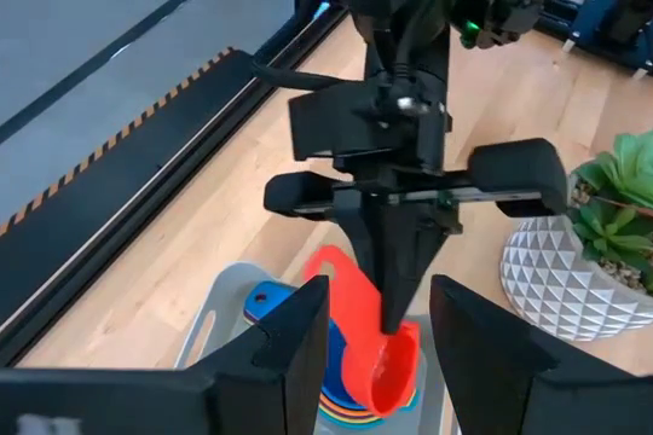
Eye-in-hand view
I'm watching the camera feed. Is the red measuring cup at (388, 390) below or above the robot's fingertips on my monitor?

below

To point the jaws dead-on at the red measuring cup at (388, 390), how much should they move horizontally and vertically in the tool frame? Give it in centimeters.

right 2, then down 14

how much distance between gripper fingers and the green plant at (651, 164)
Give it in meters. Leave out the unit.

0.28

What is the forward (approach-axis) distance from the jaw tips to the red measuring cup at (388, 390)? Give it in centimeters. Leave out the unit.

11

